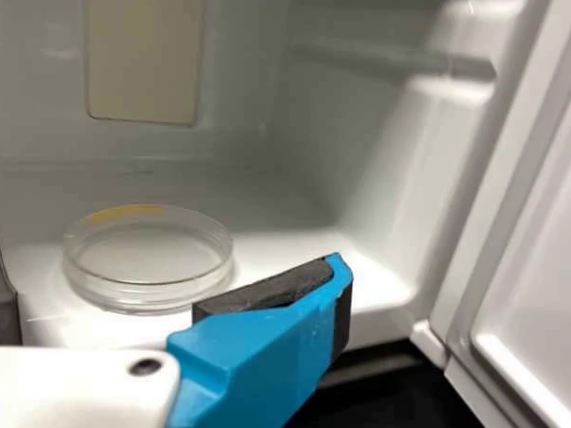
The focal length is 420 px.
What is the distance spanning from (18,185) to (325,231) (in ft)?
0.863

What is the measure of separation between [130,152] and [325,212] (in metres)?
0.227

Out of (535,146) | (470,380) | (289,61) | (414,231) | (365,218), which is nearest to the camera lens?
(535,146)

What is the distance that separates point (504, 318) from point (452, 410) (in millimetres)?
103

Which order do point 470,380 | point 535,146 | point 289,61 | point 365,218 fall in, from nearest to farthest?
1. point 535,146
2. point 470,380
3. point 365,218
4. point 289,61

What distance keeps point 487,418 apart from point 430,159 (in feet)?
0.499

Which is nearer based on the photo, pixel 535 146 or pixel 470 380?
pixel 535 146

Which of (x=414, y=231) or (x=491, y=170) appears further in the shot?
(x=414, y=231)

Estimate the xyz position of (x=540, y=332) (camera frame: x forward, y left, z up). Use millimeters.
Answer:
(206, -124, -57)

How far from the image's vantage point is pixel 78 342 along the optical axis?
0.671 ft

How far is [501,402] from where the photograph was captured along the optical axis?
0.222 meters

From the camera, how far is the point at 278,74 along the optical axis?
1.562ft

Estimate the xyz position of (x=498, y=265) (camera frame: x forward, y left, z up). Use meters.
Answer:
(0.231, -0.115, -0.028)

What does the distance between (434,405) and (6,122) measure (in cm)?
43.9

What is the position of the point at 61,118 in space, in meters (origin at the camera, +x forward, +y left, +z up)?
(0.419, 0.220, 0.093)

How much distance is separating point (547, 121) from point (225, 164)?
1.153 ft

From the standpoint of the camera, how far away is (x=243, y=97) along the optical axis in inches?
18.84

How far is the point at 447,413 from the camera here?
293mm

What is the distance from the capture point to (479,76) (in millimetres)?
235

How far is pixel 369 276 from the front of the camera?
0.304 m

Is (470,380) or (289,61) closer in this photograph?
(470,380)

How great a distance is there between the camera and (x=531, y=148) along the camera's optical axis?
0.211 meters

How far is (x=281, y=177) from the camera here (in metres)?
0.475
